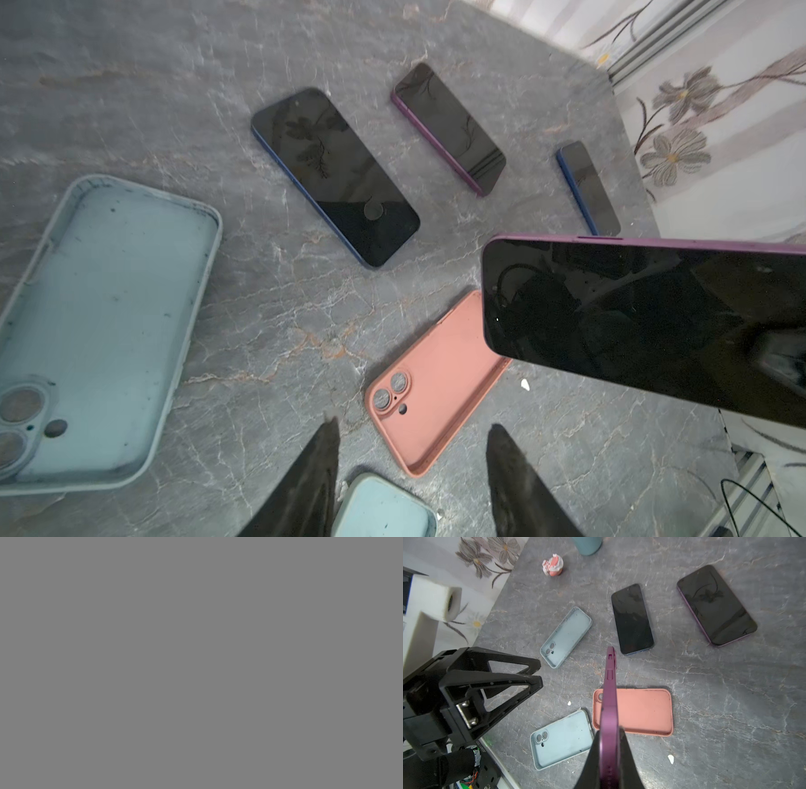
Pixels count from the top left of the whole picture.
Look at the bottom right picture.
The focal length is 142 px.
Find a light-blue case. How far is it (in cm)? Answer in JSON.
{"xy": [566, 637], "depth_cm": 36.6}
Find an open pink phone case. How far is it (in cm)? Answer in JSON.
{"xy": [638, 711], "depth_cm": 26.8}
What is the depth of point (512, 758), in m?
0.345
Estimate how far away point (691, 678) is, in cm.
25.2
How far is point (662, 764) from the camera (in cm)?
23.8
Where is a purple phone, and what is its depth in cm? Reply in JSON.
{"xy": [610, 689], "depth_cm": 8.6}
